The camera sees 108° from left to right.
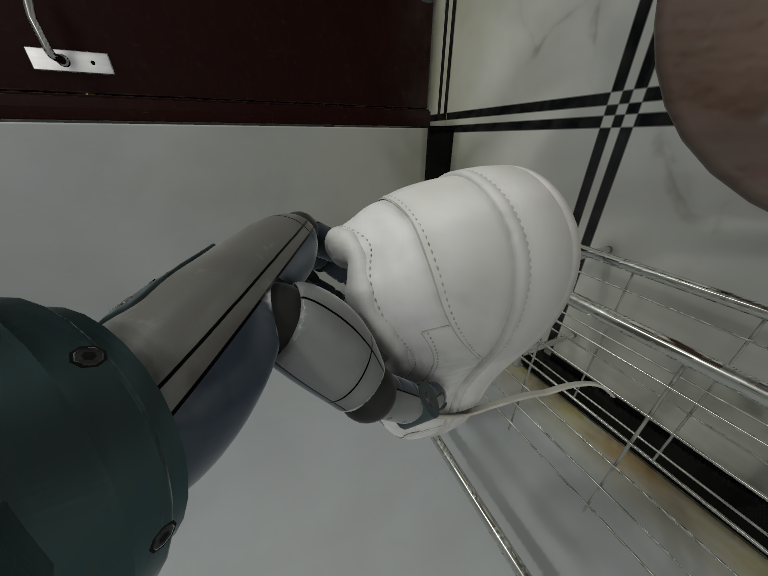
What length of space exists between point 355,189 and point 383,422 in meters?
0.823

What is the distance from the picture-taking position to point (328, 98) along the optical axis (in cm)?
91.7

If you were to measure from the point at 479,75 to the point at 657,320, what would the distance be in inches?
30.70

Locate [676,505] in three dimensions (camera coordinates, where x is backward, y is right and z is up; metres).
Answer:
(-0.464, 0.485, -0.360)

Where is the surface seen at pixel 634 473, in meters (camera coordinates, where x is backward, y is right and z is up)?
(-0.510, 0.456, -0.337)

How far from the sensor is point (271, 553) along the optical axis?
0.414 m

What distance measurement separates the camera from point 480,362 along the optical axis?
5.45 inches

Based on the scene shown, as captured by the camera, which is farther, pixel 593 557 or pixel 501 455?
pixel 501 455

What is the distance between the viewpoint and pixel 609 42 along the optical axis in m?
0.531

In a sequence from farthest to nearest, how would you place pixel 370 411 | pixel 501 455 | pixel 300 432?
pixel 300 432, pixel 501 455, pixel 370 411

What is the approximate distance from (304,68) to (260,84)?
0.143 m

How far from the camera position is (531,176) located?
11.6cm

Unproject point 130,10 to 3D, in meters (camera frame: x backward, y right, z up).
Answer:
(-0.675, -0.610, 0.668)

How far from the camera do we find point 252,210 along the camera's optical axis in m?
0.820

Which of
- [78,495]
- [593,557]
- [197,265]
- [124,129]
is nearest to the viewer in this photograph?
[78,495]

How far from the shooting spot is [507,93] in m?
0.748

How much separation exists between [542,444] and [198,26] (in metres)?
1.288

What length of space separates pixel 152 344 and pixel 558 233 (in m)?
0.126

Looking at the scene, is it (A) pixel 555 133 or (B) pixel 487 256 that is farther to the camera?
(A) pixel 555 133

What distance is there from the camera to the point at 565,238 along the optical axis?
10.8 centimetres

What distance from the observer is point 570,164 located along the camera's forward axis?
63.7cm

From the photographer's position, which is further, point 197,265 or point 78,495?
point 197,265

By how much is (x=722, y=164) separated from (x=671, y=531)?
23.35 inches
